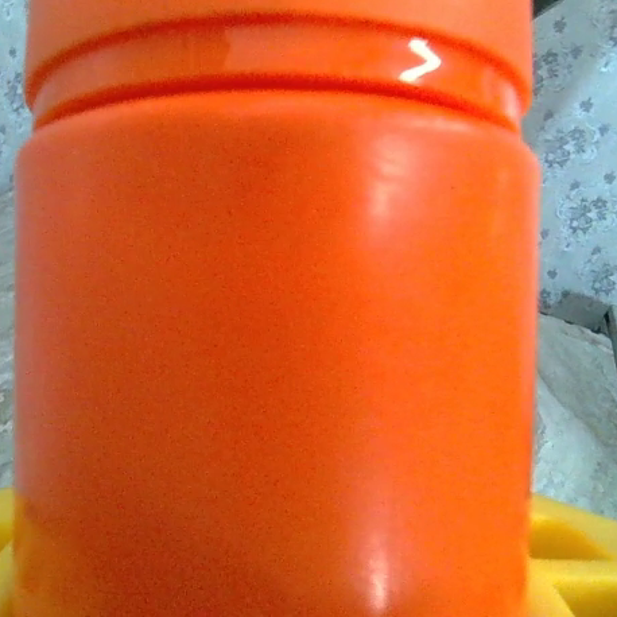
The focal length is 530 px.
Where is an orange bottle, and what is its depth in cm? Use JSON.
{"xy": [278, 171], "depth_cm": 4.4}
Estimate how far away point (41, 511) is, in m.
0.05
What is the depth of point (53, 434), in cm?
5.1
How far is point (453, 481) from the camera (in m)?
0.05
